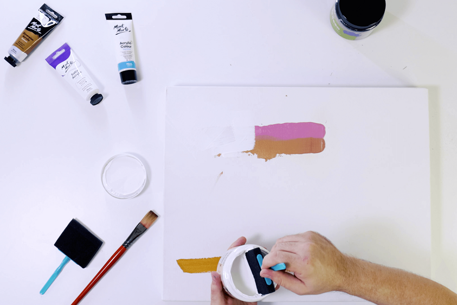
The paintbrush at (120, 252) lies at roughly 68.3 cm from the camera.
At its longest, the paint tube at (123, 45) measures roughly 13.9 cm.
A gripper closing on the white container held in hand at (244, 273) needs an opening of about 9.1 cm.
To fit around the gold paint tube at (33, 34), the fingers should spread 4.1 cm.
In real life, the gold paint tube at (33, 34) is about 13.7 cm long.
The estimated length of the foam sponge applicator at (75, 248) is 15.2 cm.
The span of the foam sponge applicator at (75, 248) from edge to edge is 7.6 cm.
